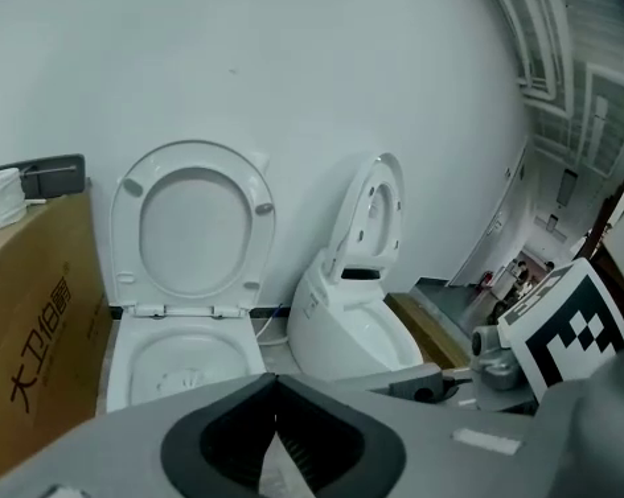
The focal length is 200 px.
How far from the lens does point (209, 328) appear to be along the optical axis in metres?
0.452

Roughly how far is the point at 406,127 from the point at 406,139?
0.057m

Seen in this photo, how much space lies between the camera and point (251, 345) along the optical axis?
46.1cm

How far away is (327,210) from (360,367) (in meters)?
0.656

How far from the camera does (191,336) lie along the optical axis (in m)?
0.439

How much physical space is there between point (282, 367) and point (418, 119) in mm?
1379

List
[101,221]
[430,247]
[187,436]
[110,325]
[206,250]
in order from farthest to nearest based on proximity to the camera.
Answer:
1. [430,247]
2. [110,325]
3. [101,221]
4. [206,250]
5. [187,436]

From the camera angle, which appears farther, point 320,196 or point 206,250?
point 320,196

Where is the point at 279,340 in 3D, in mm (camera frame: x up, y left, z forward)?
(-448, 150, 901)

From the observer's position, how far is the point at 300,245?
932mm

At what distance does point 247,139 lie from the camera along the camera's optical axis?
601mm

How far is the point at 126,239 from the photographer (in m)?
0.289

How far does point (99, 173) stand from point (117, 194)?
0.340 m

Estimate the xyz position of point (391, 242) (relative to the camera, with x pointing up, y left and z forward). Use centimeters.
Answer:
(3.5, -37.0, 92.6)

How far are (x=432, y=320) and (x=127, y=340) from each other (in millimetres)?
1928

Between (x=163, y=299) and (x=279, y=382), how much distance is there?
1.485 feet

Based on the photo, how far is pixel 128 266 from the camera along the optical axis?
0.306 meters

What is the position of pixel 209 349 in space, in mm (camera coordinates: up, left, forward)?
(-284, 286, 468)

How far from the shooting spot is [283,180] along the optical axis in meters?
0.735

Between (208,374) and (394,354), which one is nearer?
(208,374)

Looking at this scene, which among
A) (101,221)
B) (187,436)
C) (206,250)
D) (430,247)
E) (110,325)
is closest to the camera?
(187,436)

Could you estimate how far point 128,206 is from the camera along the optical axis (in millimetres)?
276
